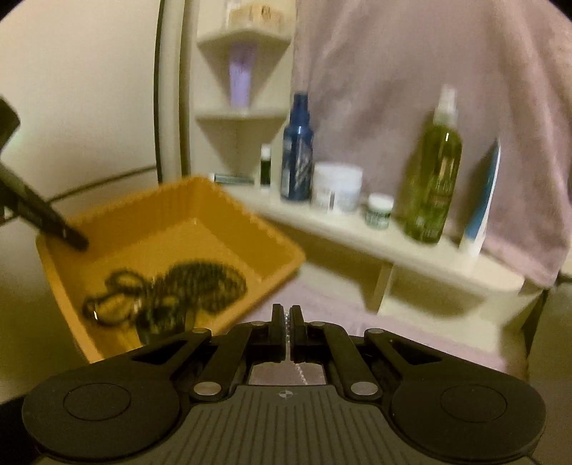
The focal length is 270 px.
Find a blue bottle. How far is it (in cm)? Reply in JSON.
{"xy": [296, 162], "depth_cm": 34.2}
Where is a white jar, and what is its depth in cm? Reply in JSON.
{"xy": [336, 183], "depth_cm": 31.0}
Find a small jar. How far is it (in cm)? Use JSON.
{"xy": [380, 205], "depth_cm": 30.3}
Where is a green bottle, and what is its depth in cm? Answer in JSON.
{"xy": [442, 146], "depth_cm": 23.0}
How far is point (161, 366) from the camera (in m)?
0.06
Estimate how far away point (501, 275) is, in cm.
22.5
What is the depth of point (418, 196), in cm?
26.5
